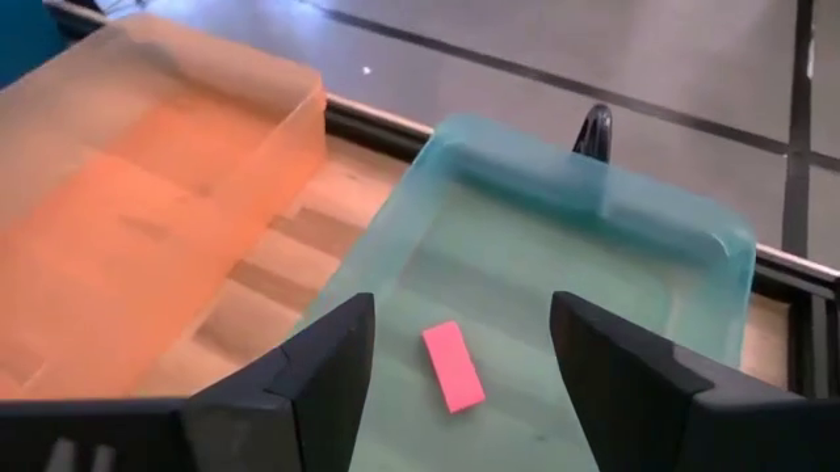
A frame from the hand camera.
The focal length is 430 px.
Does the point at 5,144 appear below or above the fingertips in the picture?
Above.
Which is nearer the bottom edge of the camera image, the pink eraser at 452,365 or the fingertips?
The pink eraser at 452,365.
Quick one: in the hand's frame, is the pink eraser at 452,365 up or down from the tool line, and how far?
9.9 cm down.
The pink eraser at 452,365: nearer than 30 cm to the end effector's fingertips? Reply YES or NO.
YES.
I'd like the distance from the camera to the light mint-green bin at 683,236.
26.0 cm.
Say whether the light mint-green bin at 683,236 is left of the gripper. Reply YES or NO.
NO.
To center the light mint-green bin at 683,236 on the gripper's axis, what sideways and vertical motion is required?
14.6 cm to the right, 3.6 cm down.
